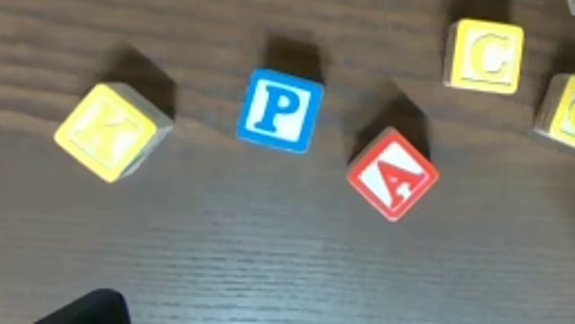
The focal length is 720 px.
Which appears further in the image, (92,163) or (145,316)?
(145,316)

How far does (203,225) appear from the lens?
0.355 meters

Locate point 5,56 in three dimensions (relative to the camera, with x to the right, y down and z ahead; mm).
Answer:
(-122, -48, 354)

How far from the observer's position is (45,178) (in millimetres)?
358

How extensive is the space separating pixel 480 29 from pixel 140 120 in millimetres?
148

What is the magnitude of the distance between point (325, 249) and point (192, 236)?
0.200ft

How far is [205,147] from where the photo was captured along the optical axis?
351 millimetres

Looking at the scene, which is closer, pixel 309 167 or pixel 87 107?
pixel 87 107

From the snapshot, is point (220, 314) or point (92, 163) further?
point (220, 314)

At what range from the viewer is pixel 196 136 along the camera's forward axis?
0.350m

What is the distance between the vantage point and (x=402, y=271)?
1.145 ft

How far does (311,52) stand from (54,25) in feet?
0.377

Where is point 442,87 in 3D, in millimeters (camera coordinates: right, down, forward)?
(74, -35, 338)

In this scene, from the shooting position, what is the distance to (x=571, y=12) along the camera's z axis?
328 mm

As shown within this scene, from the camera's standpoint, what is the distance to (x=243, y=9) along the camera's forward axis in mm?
343

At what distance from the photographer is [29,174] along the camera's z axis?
35.9cm

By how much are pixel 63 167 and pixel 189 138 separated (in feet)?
0.185

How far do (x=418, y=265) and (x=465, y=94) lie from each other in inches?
3.34

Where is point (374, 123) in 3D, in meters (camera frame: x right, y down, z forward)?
(0.041, -0.018, 0.343)

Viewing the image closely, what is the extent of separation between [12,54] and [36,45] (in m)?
0.011

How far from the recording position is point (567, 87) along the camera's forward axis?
0.996 ft
